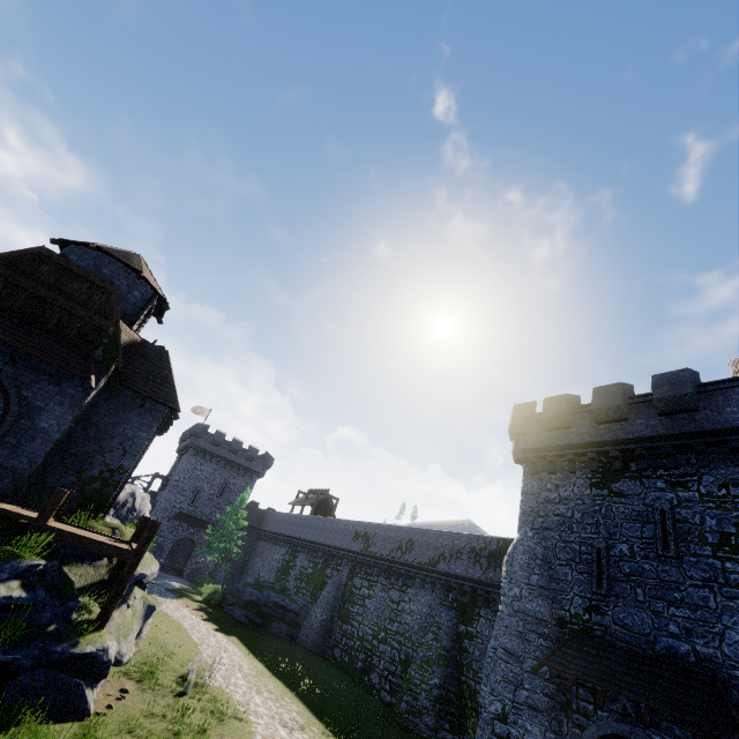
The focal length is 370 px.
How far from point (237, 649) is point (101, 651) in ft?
46.7

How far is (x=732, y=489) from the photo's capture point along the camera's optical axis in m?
13.0

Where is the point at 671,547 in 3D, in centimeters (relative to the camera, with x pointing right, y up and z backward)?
(1098, -649, -1344)

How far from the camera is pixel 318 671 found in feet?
78.1

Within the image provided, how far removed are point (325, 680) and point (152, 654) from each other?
425 inches

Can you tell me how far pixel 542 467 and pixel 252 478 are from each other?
42.4 meters

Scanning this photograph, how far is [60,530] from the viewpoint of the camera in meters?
11.5

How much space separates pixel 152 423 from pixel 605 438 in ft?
71.5

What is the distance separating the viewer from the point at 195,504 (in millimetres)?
46969

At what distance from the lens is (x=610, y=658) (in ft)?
42.5

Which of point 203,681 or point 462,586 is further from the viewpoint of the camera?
point 462,586

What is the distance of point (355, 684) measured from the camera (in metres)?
25.1

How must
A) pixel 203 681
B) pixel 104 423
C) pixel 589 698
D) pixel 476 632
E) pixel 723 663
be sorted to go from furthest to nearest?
pixel 476 632 → pixel 104 423 → pixel 203 681 → pixel 589 698 → pixel 723 663

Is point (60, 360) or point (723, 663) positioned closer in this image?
point (723, 663)

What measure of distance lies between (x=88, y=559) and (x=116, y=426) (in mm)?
5931

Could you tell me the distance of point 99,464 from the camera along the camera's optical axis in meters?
16.9

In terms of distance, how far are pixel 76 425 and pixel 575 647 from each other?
2271 cm

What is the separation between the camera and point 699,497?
13641 mm

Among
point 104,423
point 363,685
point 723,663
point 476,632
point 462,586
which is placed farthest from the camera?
point 363,685

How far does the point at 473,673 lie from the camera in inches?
779

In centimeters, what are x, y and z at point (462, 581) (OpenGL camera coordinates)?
(571, -1302, -2270)

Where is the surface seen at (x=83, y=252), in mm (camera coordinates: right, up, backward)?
(-14973, 6141, -19359)

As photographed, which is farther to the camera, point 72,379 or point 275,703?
point 275,703
